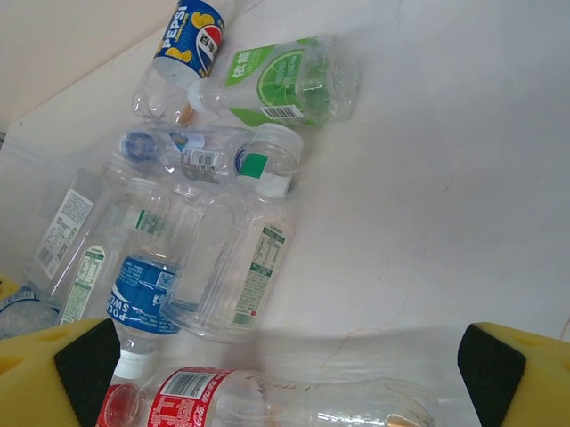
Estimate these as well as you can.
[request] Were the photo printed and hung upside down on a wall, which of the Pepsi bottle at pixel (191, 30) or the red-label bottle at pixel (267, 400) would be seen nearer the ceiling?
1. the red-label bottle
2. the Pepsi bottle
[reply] 1
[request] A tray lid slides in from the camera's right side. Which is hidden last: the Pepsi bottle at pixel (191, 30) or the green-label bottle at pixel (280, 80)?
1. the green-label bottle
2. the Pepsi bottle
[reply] 2
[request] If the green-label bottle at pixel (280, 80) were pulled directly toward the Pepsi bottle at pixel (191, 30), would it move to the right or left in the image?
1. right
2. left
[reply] 2
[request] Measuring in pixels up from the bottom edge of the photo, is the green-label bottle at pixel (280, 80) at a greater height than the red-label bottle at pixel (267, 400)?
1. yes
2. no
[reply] 1
